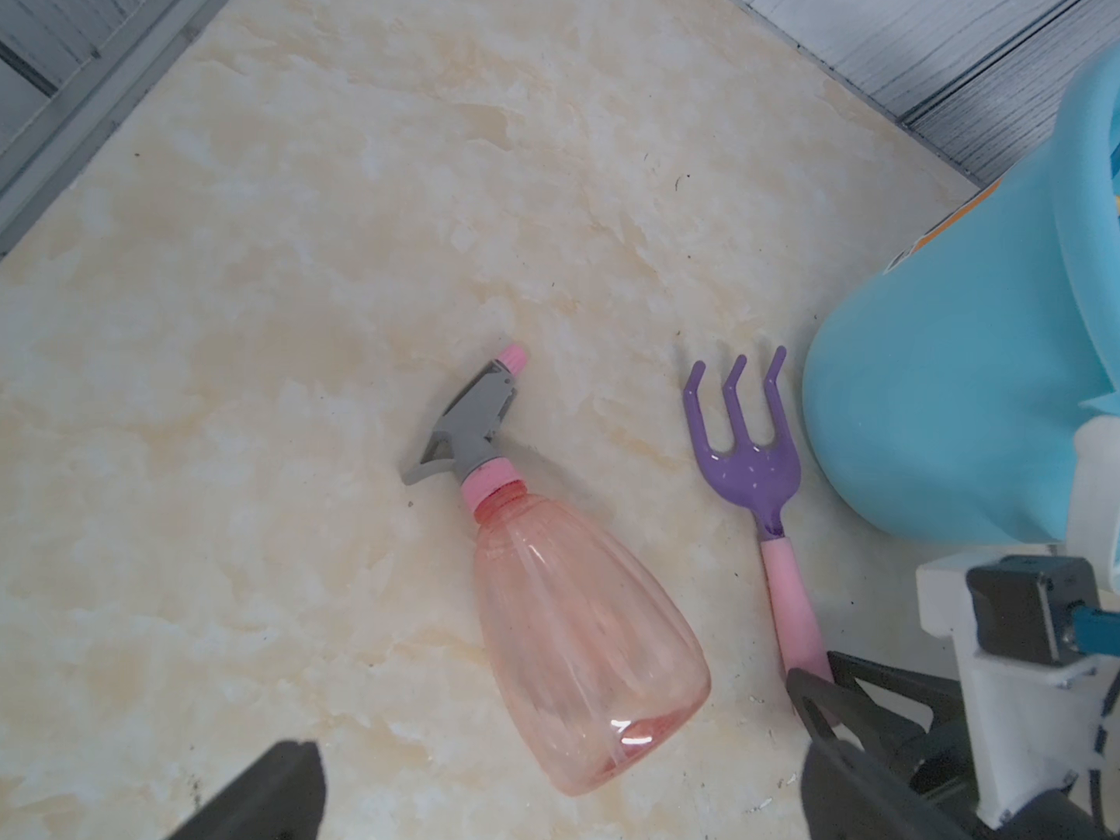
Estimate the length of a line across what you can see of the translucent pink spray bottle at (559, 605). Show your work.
Real size ≈ 17.2 cm
Endpoints: (444, 413), (648, 752)
Apparent size = sqrt((648 - 444)^2 + (752 - 413)^2) = 396 px
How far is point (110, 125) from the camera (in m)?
0.266
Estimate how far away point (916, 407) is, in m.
0.256
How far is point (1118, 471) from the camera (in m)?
0.177
